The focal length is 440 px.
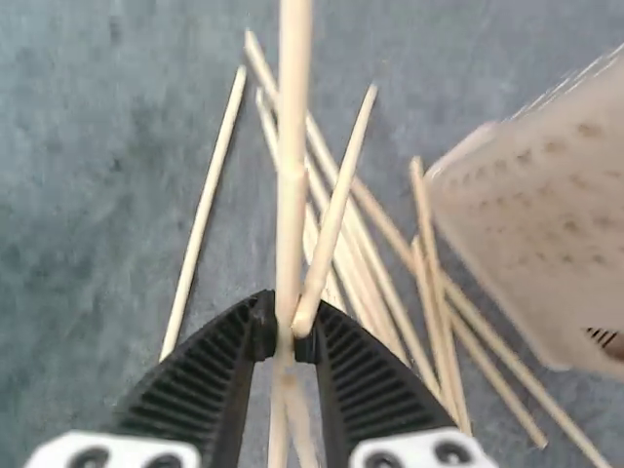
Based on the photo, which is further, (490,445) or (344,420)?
(490,445)

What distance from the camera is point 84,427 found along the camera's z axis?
225 mm

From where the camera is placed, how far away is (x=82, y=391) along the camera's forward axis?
0.226 metres

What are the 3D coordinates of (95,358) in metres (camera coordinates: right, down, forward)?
(-0.117, 0.064, 0.228)

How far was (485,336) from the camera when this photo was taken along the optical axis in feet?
0.850

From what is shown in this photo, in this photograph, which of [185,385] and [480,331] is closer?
[185,385]

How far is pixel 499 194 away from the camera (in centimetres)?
19.0

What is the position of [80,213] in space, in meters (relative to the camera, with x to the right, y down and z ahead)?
(-0.126, -0.011, 0.231)

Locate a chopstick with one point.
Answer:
[292,117]

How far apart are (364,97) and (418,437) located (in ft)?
0.706

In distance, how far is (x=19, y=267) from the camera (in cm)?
22.5

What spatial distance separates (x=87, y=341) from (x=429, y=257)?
191 mm

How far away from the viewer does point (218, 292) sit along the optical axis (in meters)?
0.239

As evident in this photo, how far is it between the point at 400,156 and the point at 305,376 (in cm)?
13.7

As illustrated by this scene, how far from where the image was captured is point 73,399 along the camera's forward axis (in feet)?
0.738

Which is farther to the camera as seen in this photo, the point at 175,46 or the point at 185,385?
the point at 175,46

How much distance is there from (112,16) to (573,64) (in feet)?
0.908

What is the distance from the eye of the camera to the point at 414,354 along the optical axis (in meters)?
0.252
